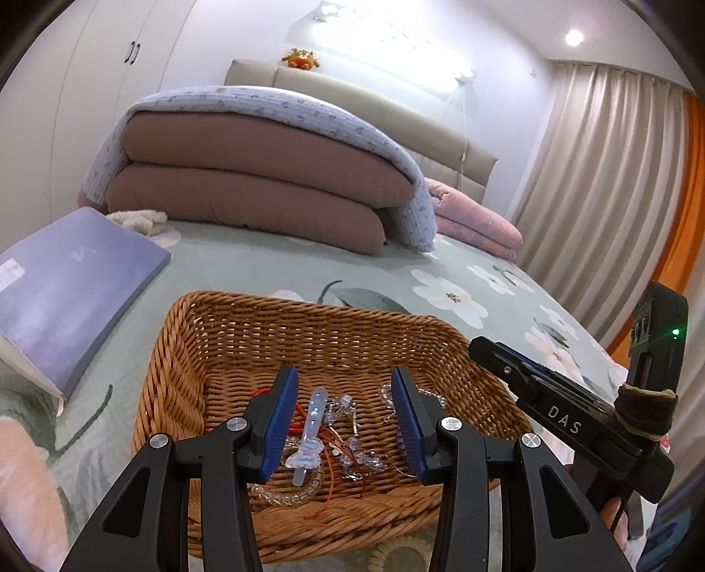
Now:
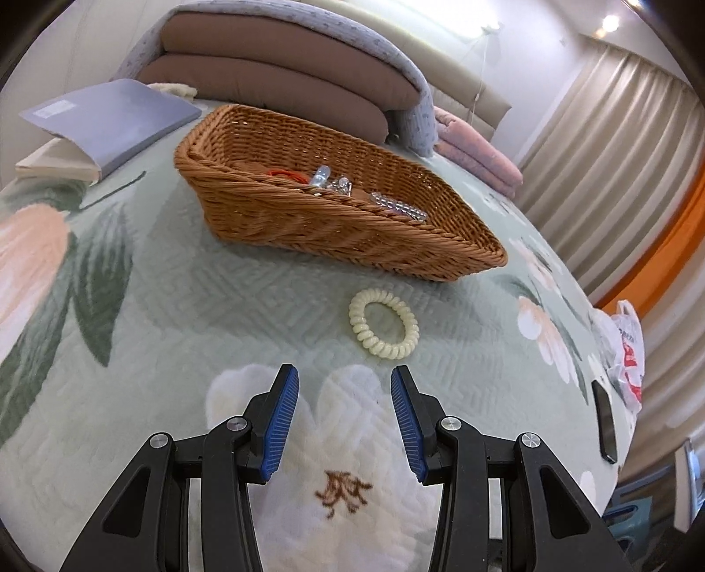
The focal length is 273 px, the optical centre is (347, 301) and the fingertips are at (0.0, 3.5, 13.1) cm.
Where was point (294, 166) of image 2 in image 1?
[282, 363]
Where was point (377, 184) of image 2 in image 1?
[384, 360]
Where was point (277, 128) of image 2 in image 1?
[253, 319]
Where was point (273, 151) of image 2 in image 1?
[253, 347]
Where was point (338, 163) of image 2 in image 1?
[334, 351]
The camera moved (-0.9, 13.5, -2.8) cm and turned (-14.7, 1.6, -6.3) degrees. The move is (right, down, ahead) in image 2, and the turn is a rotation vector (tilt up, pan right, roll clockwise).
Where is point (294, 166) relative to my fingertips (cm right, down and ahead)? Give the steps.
In image 1: (282, 363)
Lens distortion: too large to triangulate
Depth ≈ 26.8 cm
Right of the camera ≈ -5.8 cm
Down from the camera ≈ -14.8 cm
Offset = (right, down, depth) - fingertips = (-5.8, -14.8, 26.8) - (0.0, 3.5, 13.1) = (-5.8, -18.3, 13.7) cm
Between the fingers? no
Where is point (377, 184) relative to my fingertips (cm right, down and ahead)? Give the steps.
In image 1: (384, 360)
Lens distortion: too large to triangulate
Depth ≈ 31.4 cm
Right of the camera ≈ 3.7 cm
Down from the camera ≈ -14.5 cm
Offset = (right, down, depth) - fingertips = (3.7, -14.5, 31.4) - (0.0, 3.5, 13.1) = (3.7, -18.0, 18.3) cm
Between the fingers? no
